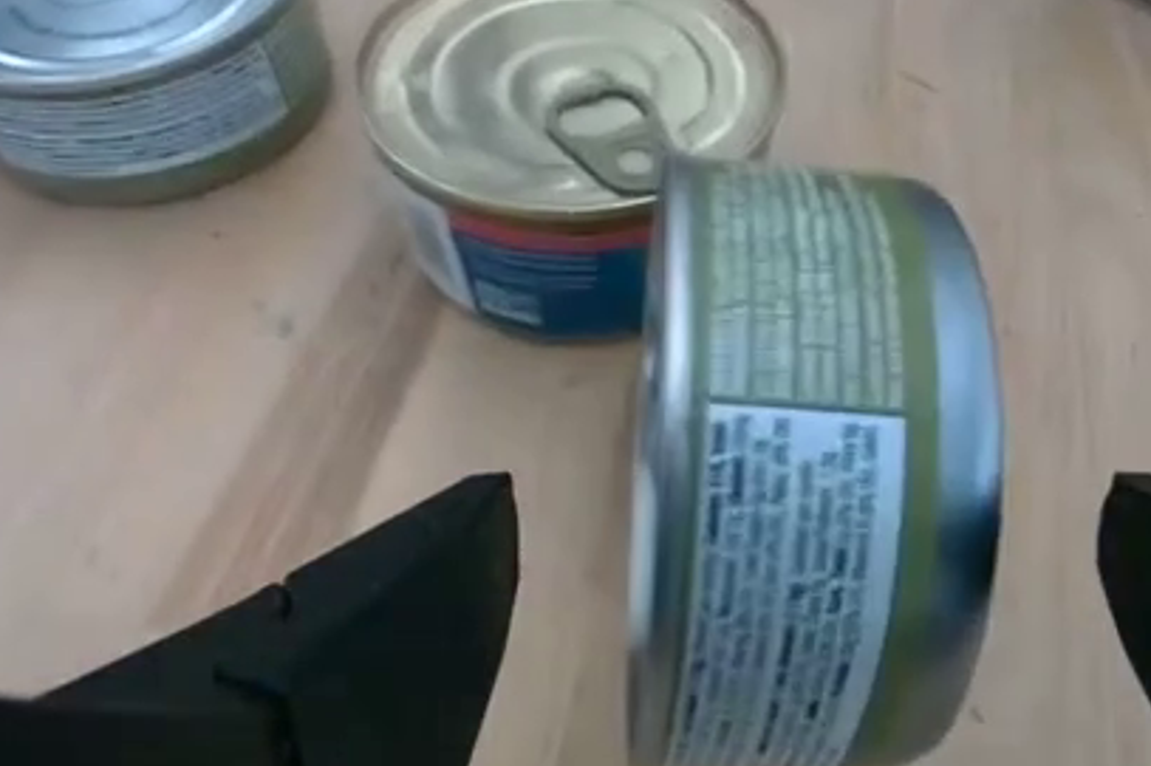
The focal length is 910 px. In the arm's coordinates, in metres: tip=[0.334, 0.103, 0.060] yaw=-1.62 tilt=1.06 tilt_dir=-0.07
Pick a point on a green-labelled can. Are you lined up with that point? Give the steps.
Green-labelled can: pixel (801, 479)
Where the gripper would land, going straight down: (802, 502)
Gap right in the image ≈ -0.002 m
Gap up in the image ≈ -0.006 m, after correcting for the viewing angle (in raw pixels, the point is above the landing spot)
Image right, in the arm's axes = (cos(yaw), sin(yaw)) = (cos(-1.62), sin(-1.62)) = (-0.049, -0.999)
Image up, in the arm's axes = (-sin(yaw), cos(yaw)) = (0.999, -0.049)
Move = gap right × image right + gap up × image up = -0.002 × (-0.049, -0.999) + (-0.006) × (0.999, -0.049) = (-0.006, 0.002) m
Goal = tip + move = (0.334, 0.103) + (-0.006, 0.002) = (0.328, 0.105) m
Length of the move = √((-0.006)² + 0.002²) = 0.006 m
Lined up (within 0.02 m)? 0.006 < 0.02, so yes
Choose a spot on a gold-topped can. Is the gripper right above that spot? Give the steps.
Gold-topped can: pixel (564, 120)
Where the gripper would land, going straight down: (802, 502)
Gap right in the image ≈ -0.040 m
Gap up in the image ≈ 0.091 m
Image right, in the arm's axes = (cos(yaw), sin(yaw)) = (cos(-1.62), sin(-1.62)) = (-0.049, -0.999)
Image up, in the arm's axes = (-sin(yaw), cos(yaw)) = (0.999, -0.049)
Move = gap right × image right + gap up × image up = -0.040 × (-0.049, -0.999) + 0.091 × (0.999, -0.049) = (0.093, 0.036) m
Goal = tip + move = (0.334, 0.103) + (0.093, 0.036) = (0.427, 0.139) m
Length of the move = √(0.093² + 0.036²) = 0.100 m
Lined up (within 0.02 m)? 0.100 ≥ 0.02, so no
